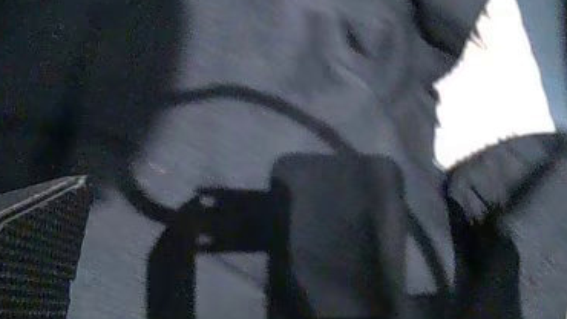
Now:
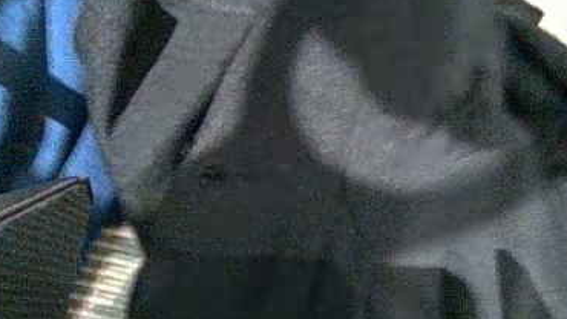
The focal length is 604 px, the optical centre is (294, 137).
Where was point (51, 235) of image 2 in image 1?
on the gripper
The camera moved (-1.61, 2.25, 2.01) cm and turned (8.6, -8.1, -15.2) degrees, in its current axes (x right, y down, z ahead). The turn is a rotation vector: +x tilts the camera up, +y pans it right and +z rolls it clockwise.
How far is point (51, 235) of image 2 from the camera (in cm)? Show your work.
In image 1: it moves with the camera, so can't triangulate
Depth ≈ 9.3 cm
